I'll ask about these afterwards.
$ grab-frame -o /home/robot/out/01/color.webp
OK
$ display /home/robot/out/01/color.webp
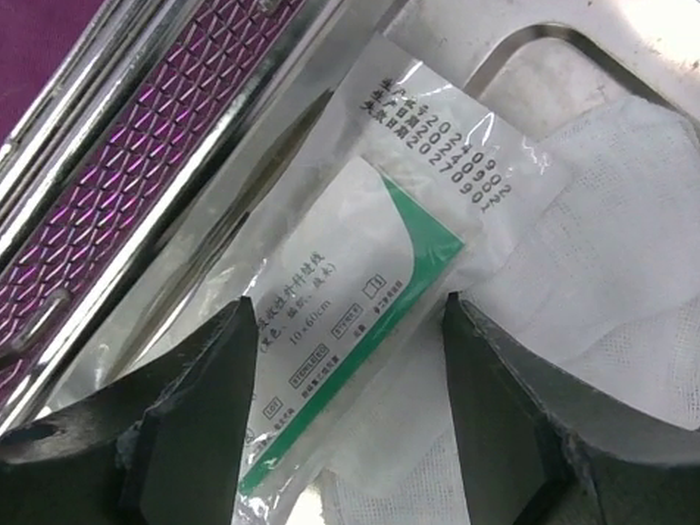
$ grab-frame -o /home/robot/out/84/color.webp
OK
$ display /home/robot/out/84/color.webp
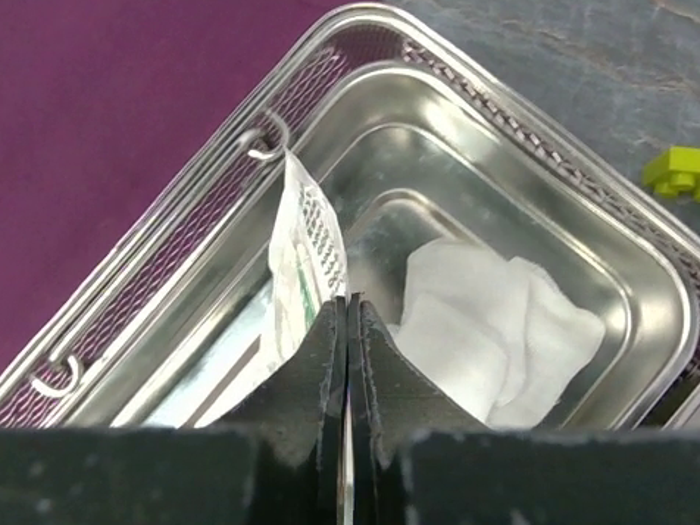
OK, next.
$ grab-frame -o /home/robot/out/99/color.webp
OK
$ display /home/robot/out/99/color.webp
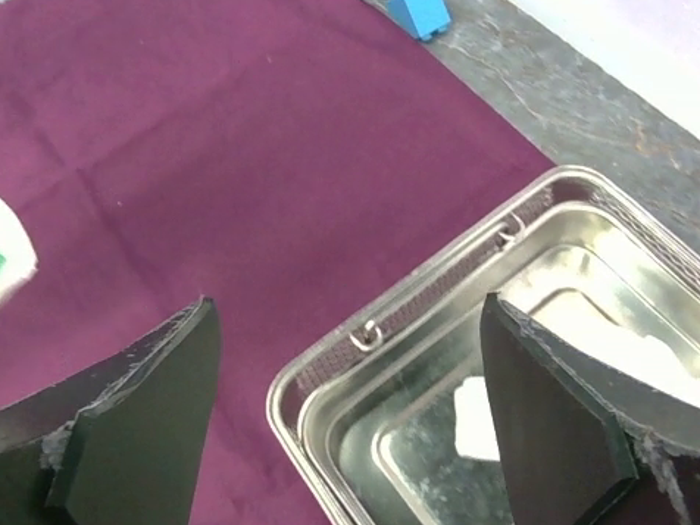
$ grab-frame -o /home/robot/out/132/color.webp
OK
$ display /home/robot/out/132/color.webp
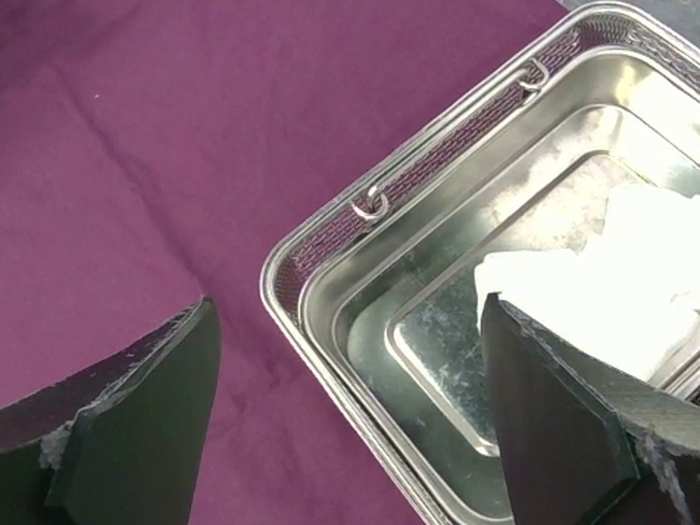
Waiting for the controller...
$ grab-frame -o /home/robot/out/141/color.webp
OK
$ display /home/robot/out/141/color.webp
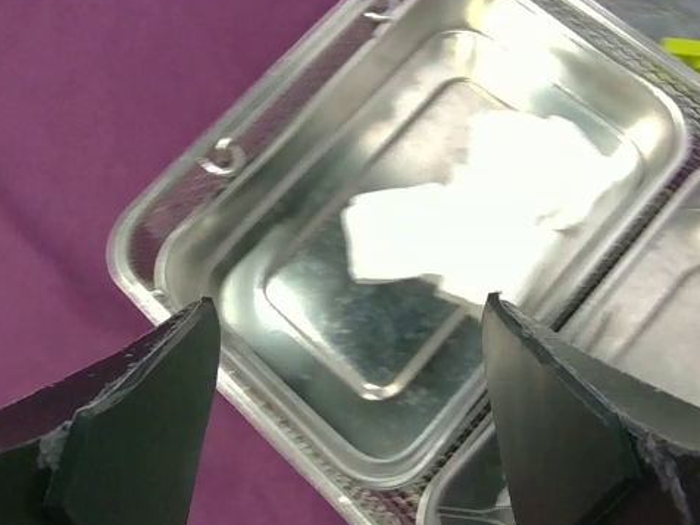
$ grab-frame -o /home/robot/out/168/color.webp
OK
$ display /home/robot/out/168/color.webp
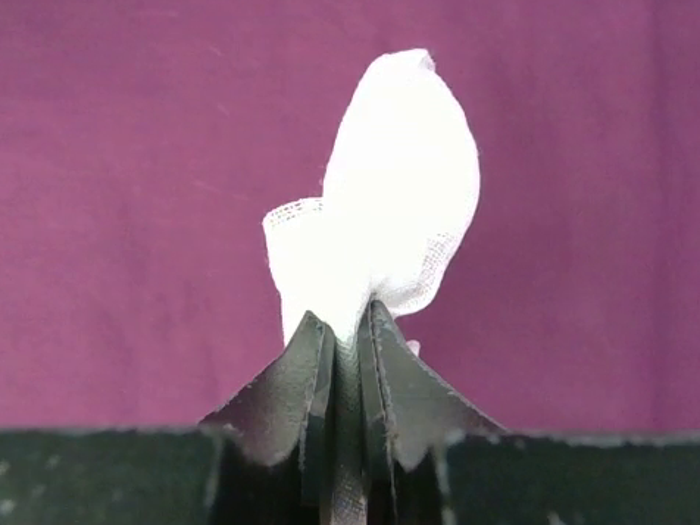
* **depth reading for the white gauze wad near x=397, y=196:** 13.7 cm
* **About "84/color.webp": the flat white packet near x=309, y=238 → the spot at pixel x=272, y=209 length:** 10.5 cm
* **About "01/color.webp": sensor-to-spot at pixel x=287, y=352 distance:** 14.6 cm
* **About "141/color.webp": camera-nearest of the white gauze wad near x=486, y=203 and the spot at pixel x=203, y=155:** The spot at pixel x=203, y=155
